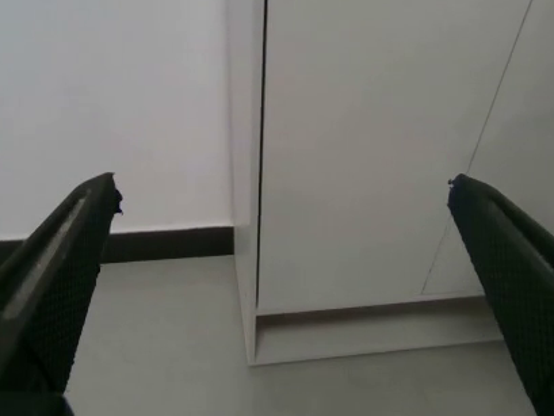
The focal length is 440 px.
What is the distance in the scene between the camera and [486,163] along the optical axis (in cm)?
41.3

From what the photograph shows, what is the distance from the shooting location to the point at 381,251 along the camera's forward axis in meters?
0.465

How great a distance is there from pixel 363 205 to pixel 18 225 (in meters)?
0.483

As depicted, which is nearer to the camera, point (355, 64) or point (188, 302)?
point (355, 64)

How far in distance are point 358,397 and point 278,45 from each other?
43.0cm

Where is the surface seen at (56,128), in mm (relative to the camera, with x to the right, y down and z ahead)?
(-278, -100, 534)

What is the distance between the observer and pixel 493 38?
34.1 centimetres

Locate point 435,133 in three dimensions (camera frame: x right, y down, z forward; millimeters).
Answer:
(134, -64, 385)

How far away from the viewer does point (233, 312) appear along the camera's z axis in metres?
0.618

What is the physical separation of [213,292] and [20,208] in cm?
29.2

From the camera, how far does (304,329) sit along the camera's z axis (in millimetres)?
593

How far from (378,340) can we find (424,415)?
0.336ft

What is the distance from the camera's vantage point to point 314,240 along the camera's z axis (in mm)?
435

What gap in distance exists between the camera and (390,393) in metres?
0.552

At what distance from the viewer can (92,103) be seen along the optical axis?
526mm

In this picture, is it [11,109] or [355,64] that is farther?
[11,109]

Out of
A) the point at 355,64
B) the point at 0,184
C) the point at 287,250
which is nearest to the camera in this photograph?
the point at 355,64

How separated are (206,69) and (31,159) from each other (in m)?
0.256

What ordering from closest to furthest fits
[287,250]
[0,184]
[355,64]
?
[355,64]
[287,250]
[0,184]

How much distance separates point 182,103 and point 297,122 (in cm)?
24.7

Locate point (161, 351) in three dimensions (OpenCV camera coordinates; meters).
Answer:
(-0.151, 0.187, 0.567)

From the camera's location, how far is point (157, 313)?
606 mm

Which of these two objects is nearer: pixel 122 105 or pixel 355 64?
pixel 355 64
